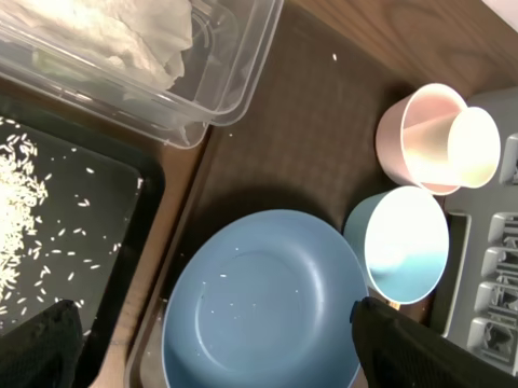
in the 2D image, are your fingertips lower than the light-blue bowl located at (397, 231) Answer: Yes.
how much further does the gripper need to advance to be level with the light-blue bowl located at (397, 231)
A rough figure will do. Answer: About 27 cm.
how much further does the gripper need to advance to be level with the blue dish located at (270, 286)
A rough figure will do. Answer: About 20 cm.
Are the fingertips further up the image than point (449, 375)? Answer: Yes.
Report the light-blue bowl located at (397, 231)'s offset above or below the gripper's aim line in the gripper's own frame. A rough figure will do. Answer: Shift 14 cm down.
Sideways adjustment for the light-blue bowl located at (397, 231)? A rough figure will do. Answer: Looks like 21 cm right.
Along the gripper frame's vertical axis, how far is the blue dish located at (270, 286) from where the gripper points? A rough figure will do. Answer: The gripper should go 16 cm down.
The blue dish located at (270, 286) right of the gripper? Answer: Yes
